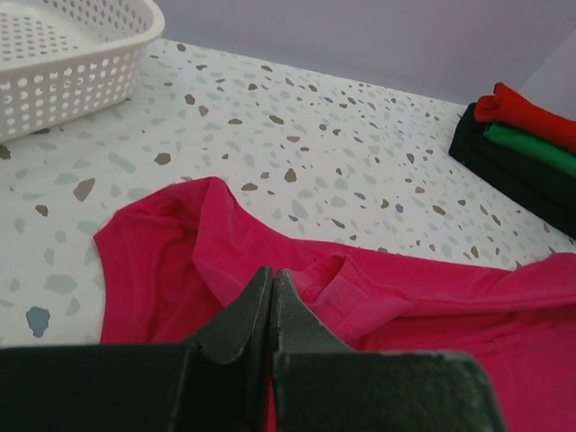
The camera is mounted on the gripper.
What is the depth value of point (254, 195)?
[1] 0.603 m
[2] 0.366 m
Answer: 2
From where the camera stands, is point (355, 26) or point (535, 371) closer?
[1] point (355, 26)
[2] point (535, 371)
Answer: 2
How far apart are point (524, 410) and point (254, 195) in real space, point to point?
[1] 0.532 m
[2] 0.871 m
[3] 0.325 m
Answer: 3
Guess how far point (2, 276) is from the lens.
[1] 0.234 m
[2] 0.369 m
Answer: 1
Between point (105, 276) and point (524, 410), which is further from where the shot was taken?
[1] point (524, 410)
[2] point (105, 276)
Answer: 1
